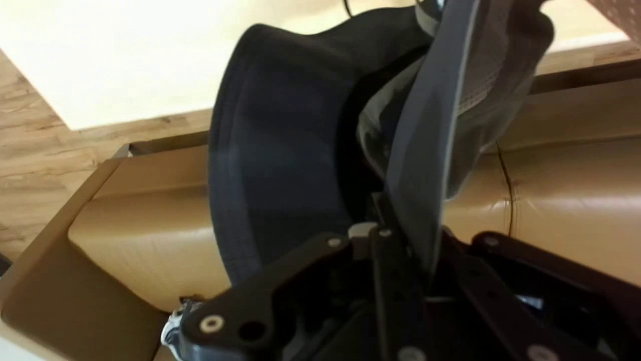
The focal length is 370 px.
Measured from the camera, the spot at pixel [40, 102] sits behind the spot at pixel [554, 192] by 23.3 inches.
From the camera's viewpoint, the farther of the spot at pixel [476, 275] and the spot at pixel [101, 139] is the spot at pixel [101, 139].
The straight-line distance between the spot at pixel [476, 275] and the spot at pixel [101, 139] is 58.4 inches.
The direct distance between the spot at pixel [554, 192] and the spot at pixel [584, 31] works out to 11.4 inches.
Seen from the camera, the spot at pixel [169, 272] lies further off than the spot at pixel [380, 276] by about 36.4 inches.
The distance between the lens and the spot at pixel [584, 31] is 18.7 inches.
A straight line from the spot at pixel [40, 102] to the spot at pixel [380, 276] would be 60.4 inches long.
